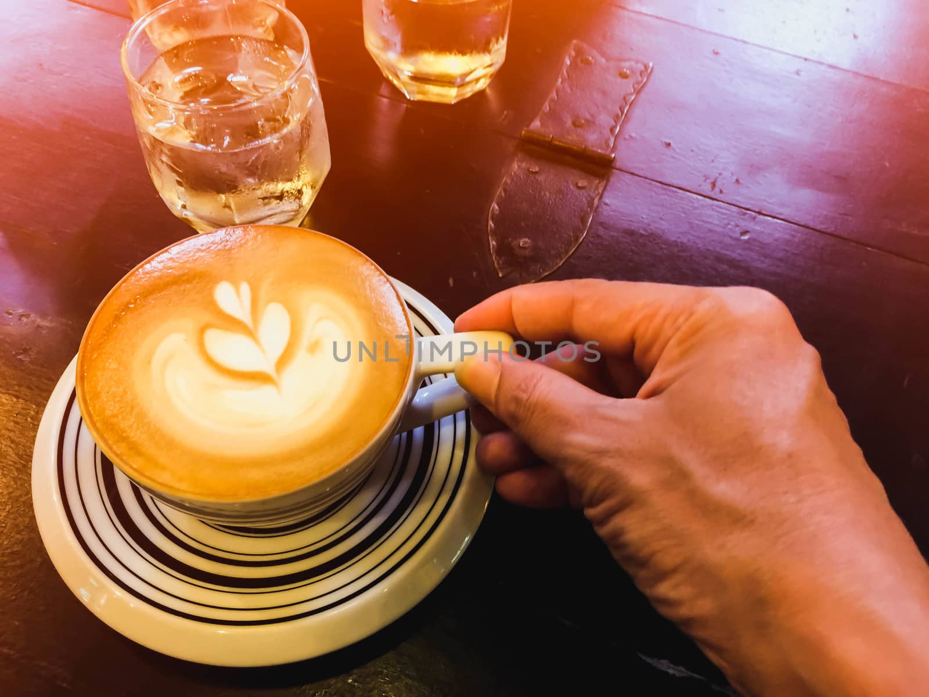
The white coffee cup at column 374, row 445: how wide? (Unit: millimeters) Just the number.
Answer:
87
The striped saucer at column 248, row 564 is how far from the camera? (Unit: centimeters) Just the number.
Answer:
27.6
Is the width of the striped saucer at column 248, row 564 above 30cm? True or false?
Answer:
false
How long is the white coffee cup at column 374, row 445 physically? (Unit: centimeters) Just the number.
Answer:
12.3
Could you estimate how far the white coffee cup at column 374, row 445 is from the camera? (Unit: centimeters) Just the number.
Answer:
26.5
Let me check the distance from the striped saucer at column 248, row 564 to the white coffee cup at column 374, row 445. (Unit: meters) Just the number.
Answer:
0.057
